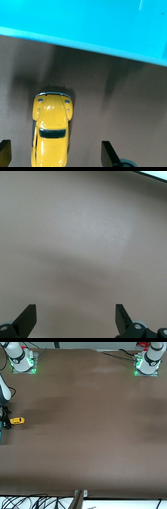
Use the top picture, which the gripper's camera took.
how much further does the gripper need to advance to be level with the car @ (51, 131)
The forward distance from the fingertips along the gripper's axis to the car @ (51, 131) is 1.7 cm.

